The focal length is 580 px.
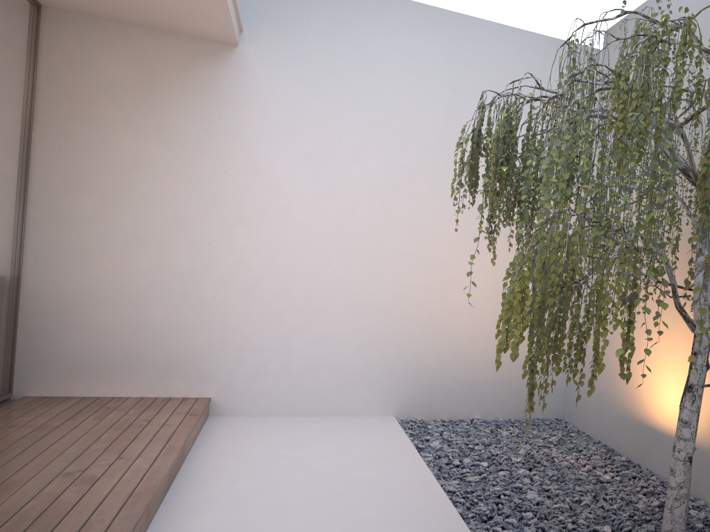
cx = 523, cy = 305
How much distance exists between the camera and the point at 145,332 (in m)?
3.96

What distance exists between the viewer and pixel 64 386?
3.81 meters

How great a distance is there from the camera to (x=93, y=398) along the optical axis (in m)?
3.83

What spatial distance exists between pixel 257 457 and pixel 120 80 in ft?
8.66

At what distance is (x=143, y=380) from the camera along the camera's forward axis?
397 cm

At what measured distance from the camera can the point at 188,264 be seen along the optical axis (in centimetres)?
402

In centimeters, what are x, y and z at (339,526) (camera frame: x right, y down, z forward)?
(-77, 98, 257)

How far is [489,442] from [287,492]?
1606mm

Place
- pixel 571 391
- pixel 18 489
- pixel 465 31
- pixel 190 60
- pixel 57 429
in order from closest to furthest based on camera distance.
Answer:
pixel 18 489
pixel 57 429
pixel 190 60
pixel 465 31
pixel 571 391

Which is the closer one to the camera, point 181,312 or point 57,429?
point 57,429

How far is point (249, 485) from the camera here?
9.69 ft

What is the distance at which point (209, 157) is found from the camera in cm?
402

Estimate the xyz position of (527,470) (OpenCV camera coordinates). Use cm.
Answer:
(7, 104, 370)

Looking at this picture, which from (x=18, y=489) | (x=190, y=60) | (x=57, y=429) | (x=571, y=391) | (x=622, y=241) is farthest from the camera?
(x=571, y=391)

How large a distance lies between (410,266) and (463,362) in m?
0.91

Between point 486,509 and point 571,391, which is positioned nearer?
point 486,509

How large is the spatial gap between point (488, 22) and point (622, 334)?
3.71 m

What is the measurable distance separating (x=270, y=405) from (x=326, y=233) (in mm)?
1328

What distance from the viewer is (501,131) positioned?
2.52m

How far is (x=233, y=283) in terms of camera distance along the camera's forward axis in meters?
4.13

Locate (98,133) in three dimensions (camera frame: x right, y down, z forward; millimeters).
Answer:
(-2750, -1116, 3779)

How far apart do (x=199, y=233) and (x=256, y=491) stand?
6.74ft
